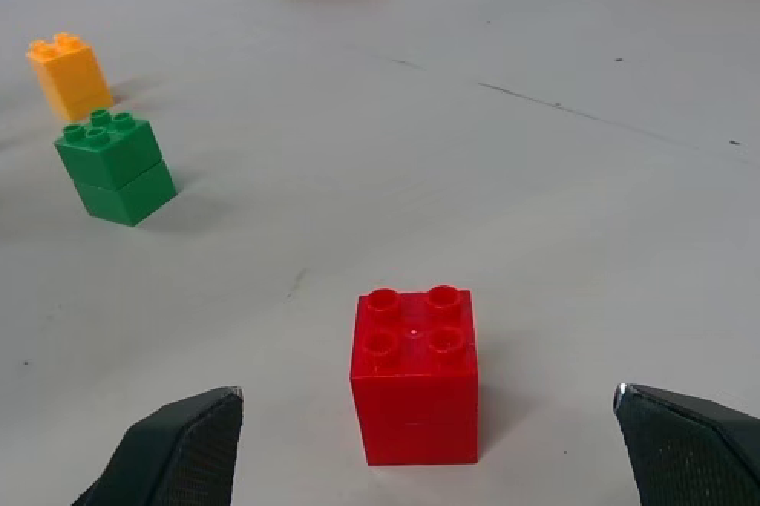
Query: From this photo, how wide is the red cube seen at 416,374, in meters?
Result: 0.029 m
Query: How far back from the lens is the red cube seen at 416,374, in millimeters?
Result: 140 mm
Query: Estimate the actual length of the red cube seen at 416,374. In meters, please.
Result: 0.044 m
